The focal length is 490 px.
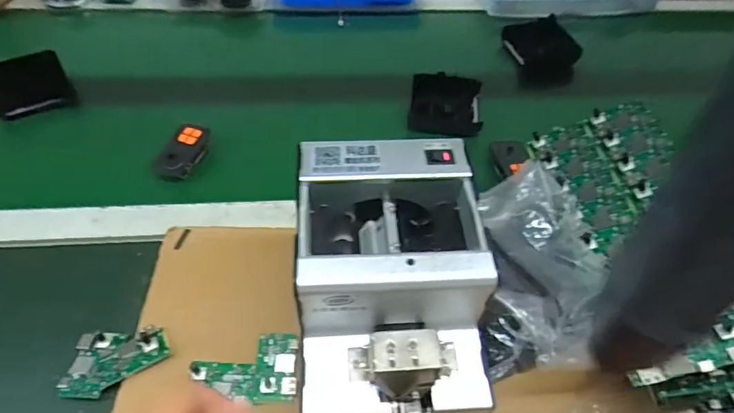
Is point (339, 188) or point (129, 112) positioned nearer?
point (339, 188)

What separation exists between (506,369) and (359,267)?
6.75 inches

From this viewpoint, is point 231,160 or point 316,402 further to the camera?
point 231,160

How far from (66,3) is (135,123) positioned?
22.9cm

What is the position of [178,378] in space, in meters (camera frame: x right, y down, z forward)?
(-0.146, 0.133, 0.382)

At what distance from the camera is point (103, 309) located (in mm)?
438

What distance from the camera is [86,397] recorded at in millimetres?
380

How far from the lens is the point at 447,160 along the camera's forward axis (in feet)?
1.152

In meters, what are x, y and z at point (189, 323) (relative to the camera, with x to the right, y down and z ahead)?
(-0.153, 0.101, 0.425)

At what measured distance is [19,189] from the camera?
0.680 meters

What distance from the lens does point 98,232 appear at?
0.490m

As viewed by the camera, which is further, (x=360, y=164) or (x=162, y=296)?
(x=162, y=296)

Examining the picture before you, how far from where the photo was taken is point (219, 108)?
0.759 meters

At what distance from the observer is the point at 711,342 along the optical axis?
0.325m

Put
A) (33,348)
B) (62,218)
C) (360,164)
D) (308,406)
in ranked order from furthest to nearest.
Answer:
(62,218) → (33,348) → (360,164) → (308,406)

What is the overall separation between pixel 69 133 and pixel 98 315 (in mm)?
354

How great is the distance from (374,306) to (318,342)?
0.148 feet

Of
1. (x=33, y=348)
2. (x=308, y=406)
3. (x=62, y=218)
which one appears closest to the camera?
(x=308, y=406)

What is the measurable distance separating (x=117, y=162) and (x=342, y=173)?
519mm

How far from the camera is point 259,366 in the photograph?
0.393 meters

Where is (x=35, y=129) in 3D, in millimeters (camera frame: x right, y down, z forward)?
(-438, -101, 653)

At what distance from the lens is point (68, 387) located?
382 millimetres

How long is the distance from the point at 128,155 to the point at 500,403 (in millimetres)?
616
